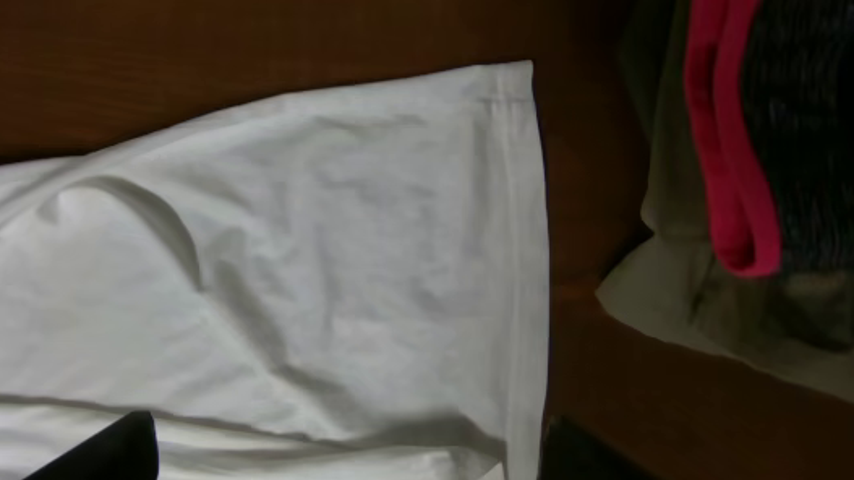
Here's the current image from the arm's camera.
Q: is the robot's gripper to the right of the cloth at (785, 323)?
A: no
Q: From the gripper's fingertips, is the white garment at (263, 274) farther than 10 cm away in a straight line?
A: yes
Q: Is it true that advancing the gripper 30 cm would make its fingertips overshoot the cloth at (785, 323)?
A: yes
